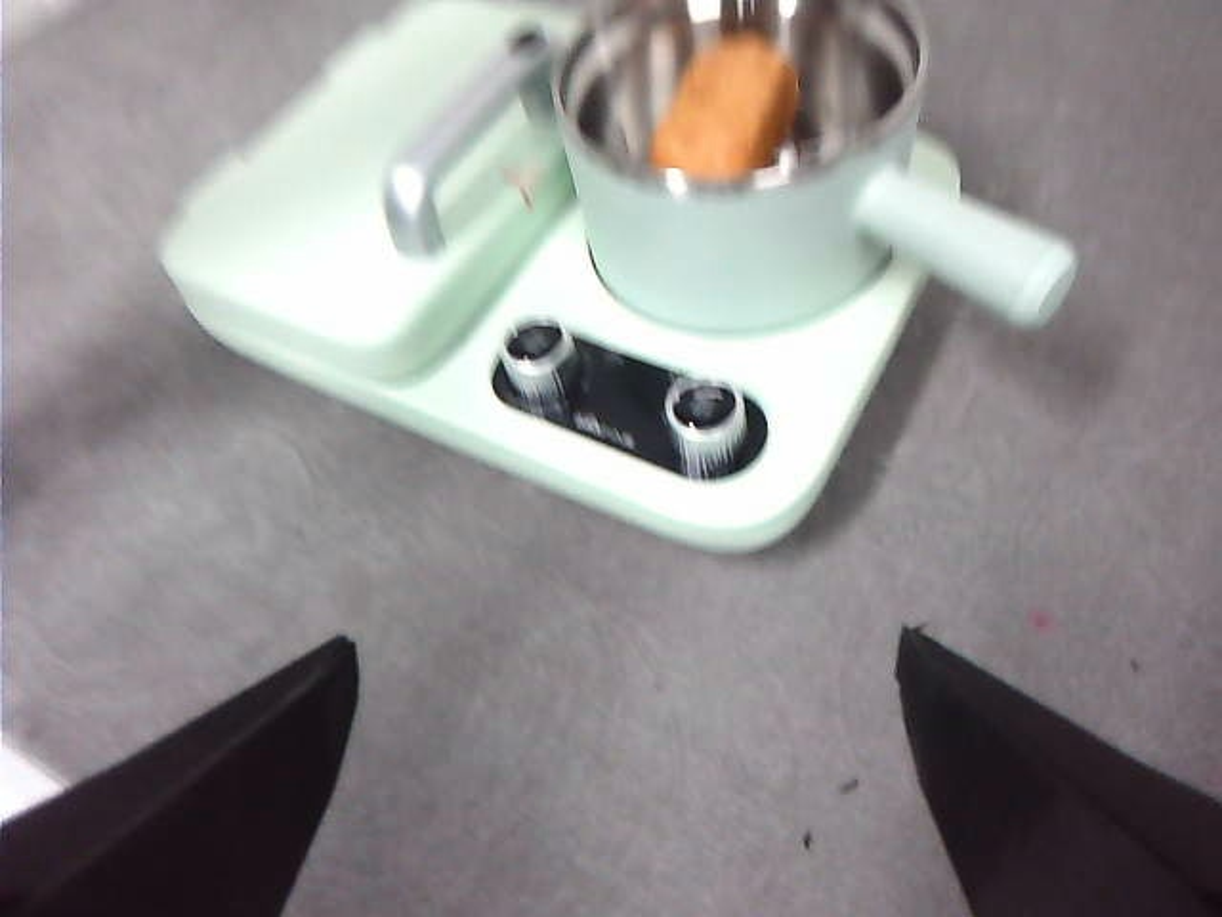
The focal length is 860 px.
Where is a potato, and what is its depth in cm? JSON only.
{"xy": [724, 109], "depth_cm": 36.1}
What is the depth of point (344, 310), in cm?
39.7
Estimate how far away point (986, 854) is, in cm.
9.8
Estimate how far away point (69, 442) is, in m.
0.49
